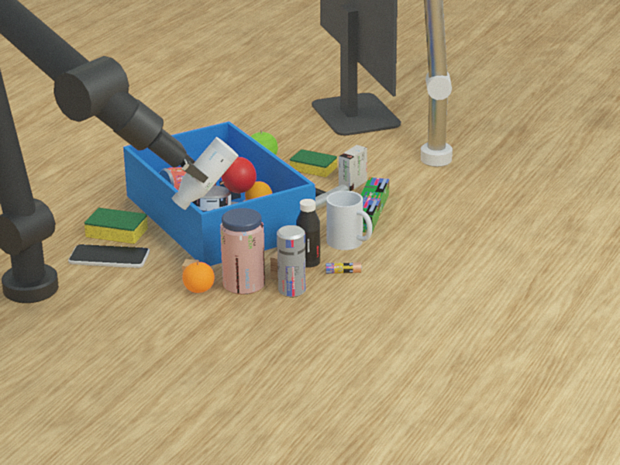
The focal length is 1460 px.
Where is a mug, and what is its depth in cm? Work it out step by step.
Pixel: (346, 220)
Edges: (349, 191), (349, 249)
Size in pixels = 249 − 191 = 58 px
Physical size ≈ 12.0 cm
Depth = focal length × physical size ÷ size in pixels = 1460 × 12.0 ÷ 58 = 302.1 cm
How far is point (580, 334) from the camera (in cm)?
269.4
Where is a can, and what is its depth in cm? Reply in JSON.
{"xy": [214, 199], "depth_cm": 301.7}
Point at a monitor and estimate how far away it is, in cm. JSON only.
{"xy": [369, 48], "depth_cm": 341.9}
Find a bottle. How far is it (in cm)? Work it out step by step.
Pixel: (311, 232)
Edges: (308, 199), (308, 266)
Size in pixels = 266 − 199 = 67 px
Physical size ≈ 14.0 cm
Depth = focal length × physical size ÷ size in pixels = 1460 × 14.0 ÷ 67 = 305.1 cm
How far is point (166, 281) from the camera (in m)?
2.88
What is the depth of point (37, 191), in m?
3.25
